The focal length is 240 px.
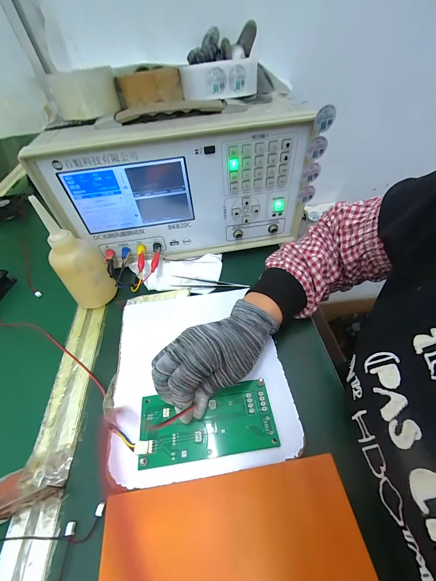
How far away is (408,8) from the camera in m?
0.262

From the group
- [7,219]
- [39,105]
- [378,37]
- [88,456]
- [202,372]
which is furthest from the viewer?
[7,219]

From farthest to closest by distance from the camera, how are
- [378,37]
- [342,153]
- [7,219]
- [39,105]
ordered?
1. [7,219]
2. [342,153]
3. [39,105]
4. [378,37]

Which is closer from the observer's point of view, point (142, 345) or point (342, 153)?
point (142, 345)

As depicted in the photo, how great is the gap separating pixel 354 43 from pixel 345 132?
7.41 inches

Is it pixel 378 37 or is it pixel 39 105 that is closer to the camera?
pixel 378 37

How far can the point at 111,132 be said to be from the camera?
0.299 m

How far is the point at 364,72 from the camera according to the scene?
323 millimetres

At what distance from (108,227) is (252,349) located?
274mm

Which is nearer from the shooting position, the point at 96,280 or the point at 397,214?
the point at 397,214

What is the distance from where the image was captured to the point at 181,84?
1.096 feet

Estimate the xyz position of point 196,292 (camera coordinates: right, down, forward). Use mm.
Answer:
(-34, 3, 372)

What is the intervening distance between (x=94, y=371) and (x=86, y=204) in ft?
0.734

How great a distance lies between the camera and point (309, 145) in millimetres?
300

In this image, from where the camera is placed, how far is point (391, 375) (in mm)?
195

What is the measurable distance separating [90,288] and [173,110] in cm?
26.2

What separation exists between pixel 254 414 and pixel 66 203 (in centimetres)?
35.0

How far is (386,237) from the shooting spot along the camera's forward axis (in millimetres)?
236

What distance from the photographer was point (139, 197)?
332 millimetres

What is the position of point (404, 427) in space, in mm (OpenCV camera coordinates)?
(136, 100, 175)

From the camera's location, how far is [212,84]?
0.307 metres

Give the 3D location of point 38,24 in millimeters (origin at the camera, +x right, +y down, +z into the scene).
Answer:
(-234, -347, 314)

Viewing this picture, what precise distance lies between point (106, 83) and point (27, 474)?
463mm
